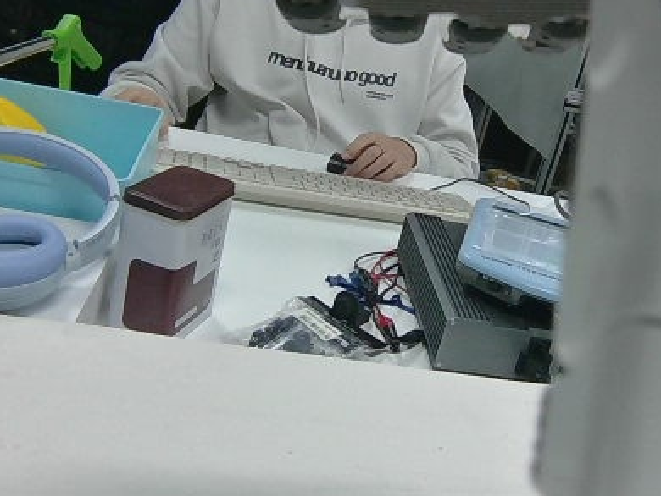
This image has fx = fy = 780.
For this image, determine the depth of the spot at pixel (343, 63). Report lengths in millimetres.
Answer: about 1375 mm
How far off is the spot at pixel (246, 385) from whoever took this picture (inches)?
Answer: about 20.4 in
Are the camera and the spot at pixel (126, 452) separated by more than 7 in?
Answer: yes
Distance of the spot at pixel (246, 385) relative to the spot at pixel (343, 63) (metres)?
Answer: about 0.956 m
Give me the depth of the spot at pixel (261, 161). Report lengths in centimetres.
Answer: about 112.5 cm
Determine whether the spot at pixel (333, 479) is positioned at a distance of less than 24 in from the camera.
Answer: yes
